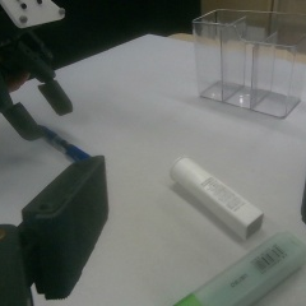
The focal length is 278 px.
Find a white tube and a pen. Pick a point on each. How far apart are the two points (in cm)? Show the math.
White tube: pixel (216, 195), depth ≈ 21.7 cm
Pen: pixel (65, 148), depth ≈ 31.3 cm
Gap in the image plane ≈ 16.2 cm
Depth gap = 31.3 - 21.7 = 9.6 cm
Total distance = sqrt(gap in the image plane^2 + depth gap^2) = sqrt(16.2^2 + 9.6^2) = 18.8 cm
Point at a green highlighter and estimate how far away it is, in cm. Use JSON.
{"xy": [247, 270], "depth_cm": 17.2}
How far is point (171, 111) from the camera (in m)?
0.370
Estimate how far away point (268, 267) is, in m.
0.173
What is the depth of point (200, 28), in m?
0.329
